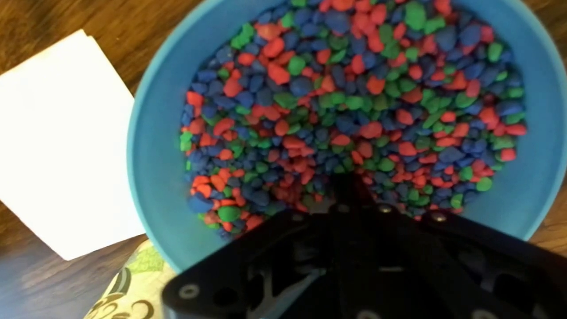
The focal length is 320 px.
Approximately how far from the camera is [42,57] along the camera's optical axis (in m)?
0.170

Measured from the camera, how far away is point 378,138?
15.9cm

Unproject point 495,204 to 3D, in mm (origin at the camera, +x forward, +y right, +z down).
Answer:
(153, 99, 20)

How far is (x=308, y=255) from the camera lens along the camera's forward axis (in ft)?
0.403

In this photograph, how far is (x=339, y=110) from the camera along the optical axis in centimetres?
14.7

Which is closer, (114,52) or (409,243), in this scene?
(409,243)

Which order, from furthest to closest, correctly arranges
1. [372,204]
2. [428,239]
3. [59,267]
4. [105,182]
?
[59,267], [105,182], [372,204], [428,239]

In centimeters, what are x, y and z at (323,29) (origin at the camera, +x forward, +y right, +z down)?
(12.0, 1.4, -4.8)

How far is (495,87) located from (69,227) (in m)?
0.262

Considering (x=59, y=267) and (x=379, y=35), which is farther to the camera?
(x=59, y=267)

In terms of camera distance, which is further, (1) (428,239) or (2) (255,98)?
(2) (255,98)

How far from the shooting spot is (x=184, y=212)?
160 mm

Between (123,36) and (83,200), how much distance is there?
0.114 meters

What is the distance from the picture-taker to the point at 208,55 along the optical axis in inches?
4.98

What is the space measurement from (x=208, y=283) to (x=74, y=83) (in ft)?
0.490

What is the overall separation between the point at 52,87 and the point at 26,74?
1.3 centimetres

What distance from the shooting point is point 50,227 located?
22.6 centimetres

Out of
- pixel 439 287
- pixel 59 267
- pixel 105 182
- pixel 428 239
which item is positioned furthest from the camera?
pixel 59 267

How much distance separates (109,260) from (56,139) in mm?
100

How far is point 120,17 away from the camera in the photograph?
6.33 inches

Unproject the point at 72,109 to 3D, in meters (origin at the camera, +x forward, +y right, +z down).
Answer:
(0.183, -0.120, -0.029)

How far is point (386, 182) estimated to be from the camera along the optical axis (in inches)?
6.74

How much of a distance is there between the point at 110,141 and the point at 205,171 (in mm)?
73
